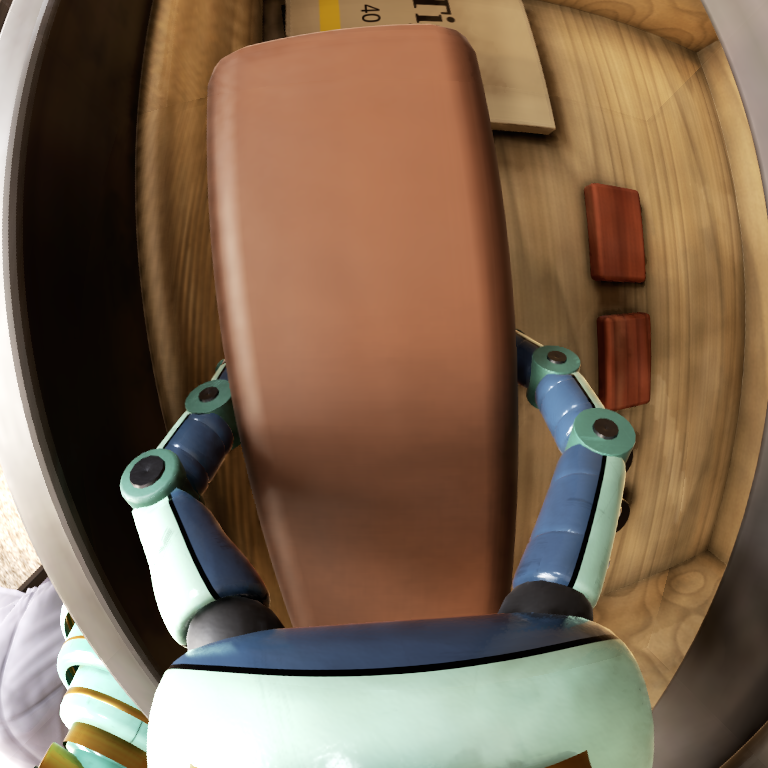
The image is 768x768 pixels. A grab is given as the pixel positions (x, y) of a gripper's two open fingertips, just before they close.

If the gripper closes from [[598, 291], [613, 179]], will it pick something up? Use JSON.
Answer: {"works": true}

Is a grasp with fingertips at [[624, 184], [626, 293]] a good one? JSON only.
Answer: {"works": true}

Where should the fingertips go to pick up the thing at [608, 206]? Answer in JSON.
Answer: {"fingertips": [[582, 179], [633, 290]]}

